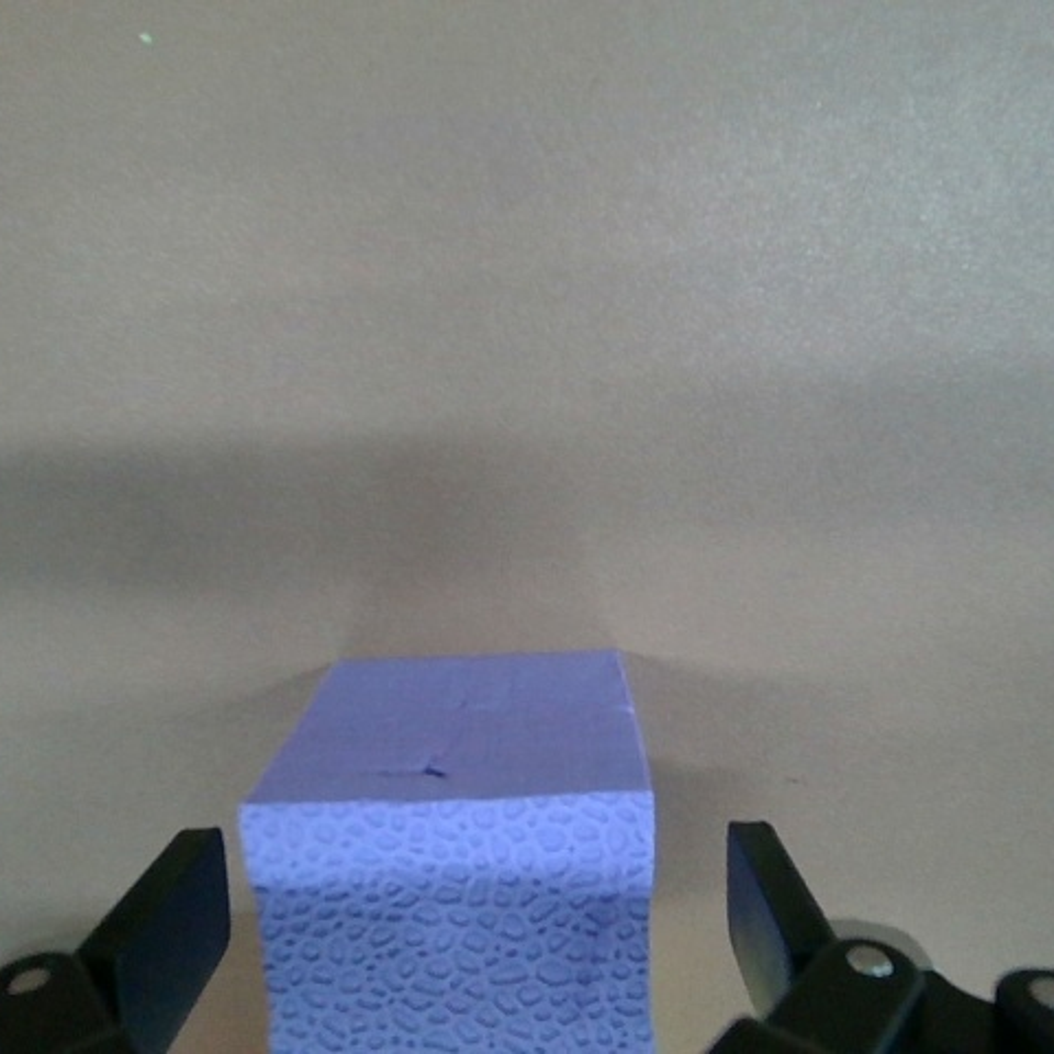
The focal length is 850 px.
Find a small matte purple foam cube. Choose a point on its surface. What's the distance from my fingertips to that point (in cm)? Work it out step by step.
Where the fingertips would meet: pixel (478, 839), depth: about 16.4 cm
Small matte purple foam cube: pixel (449, 828), depth: about 11.7 cm
Ahead = object depth - fingertip depth = 11.7 - 16.4 = -4.7 cm
Right of the fingertips: about -0.1 cm
Down from the fingertips: about -1.9 cm
Total distance = sqrt(ahead^2 + right^2 + down^2) = sqrt((-4.7)^2 + (-0.1)^2 + (-1.9)^2) = 5.1 cm
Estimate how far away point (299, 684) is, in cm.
17.6
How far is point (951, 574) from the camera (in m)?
0.172
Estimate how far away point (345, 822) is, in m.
0.117
